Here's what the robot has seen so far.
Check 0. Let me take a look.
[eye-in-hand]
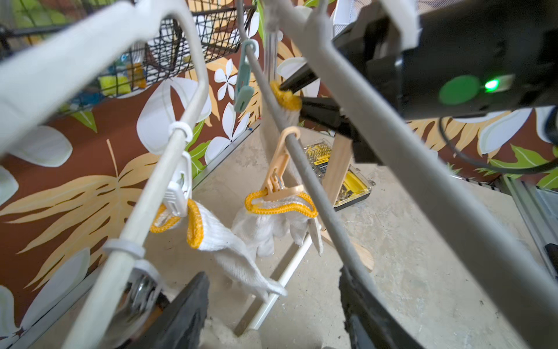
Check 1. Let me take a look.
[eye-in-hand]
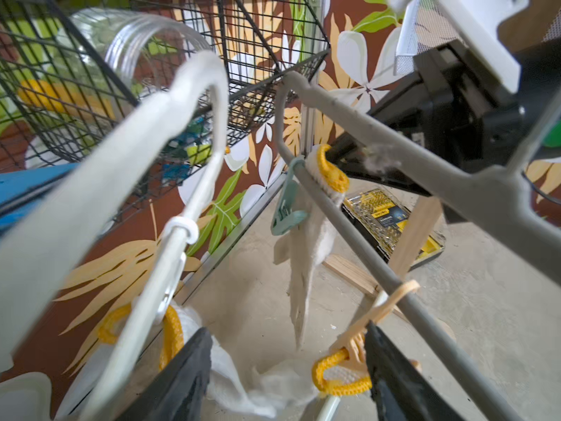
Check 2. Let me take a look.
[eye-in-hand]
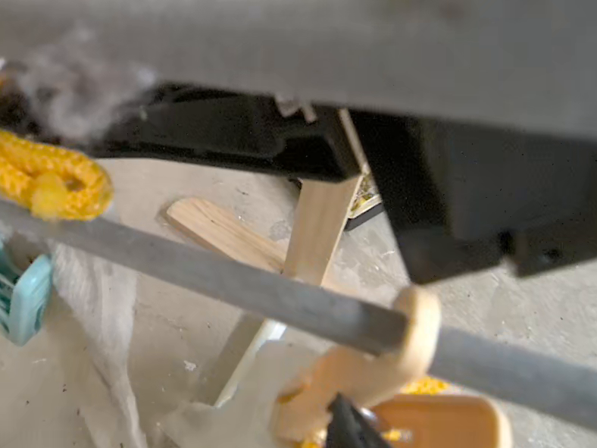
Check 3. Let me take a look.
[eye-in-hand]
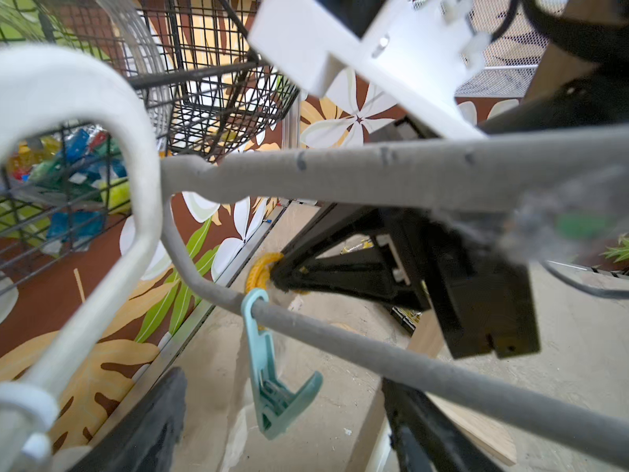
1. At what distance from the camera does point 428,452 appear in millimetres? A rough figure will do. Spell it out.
Seventy-two millimetres
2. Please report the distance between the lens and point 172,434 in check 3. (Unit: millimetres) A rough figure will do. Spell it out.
Eighty-one millimetres
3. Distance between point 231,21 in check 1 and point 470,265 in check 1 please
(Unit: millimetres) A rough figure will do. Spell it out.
Five hundred sixty-nine millimetres
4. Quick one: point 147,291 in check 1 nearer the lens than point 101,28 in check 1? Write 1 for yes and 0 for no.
1
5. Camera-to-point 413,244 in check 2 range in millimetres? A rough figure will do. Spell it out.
Eighty-six millimetres
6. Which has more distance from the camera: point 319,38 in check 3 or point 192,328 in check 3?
Point 192,328 in check 3
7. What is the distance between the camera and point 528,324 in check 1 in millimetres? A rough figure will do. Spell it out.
Three hundred fifty-nine millimetres
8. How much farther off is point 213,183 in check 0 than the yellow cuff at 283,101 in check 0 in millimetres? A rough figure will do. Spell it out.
Three hundred six millimetres
